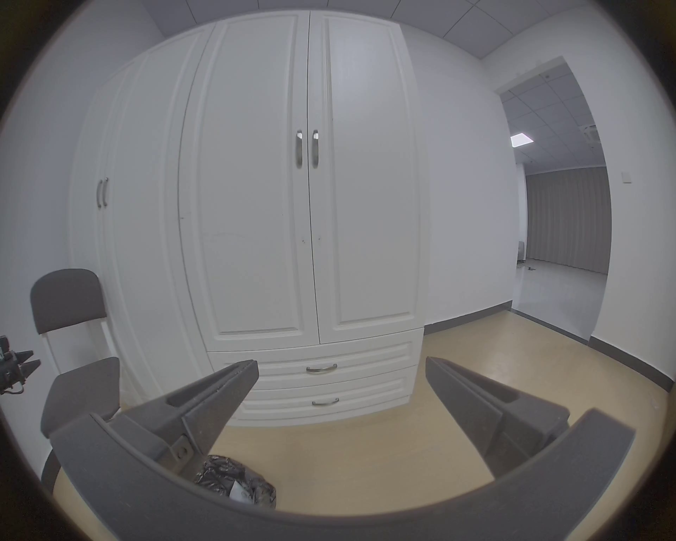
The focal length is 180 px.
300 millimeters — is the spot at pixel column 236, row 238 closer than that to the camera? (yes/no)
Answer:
No.
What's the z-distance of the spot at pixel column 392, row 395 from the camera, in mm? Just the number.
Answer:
692
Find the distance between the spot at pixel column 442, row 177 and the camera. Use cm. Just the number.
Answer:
106.7
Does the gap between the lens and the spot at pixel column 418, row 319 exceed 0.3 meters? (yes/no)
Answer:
Yes.
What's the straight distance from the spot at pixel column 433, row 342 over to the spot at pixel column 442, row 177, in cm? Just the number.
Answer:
117.6
